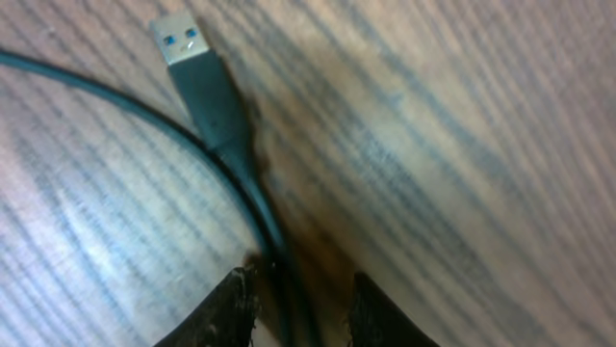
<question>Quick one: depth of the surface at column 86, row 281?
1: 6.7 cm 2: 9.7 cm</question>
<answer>2</answer>
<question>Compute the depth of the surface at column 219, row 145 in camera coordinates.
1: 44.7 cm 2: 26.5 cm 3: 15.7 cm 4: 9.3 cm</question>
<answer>4</answer>
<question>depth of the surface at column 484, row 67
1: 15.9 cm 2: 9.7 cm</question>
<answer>2</answer>
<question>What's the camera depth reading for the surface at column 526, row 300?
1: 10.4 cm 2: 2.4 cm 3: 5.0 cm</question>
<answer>1</answer>
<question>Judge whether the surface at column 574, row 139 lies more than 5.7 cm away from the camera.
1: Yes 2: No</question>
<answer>1</answer>
